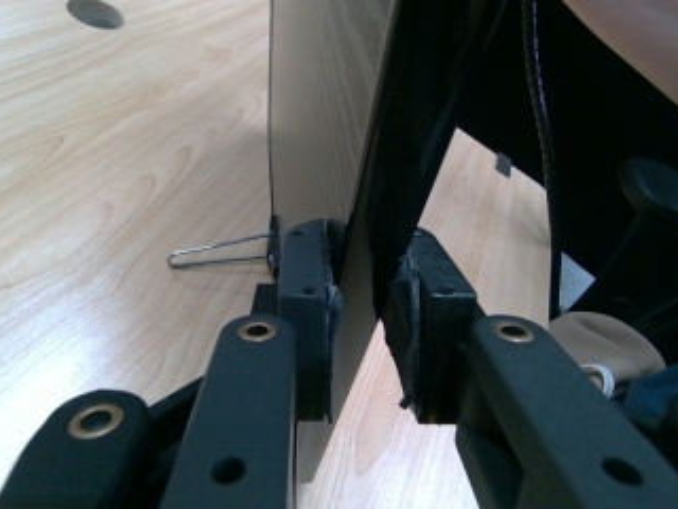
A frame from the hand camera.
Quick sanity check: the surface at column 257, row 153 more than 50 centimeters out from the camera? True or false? false
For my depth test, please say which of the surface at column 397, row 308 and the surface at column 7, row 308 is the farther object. surface at column 7, row 308
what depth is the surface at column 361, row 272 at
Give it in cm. 9.1
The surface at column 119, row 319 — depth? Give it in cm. 25.2
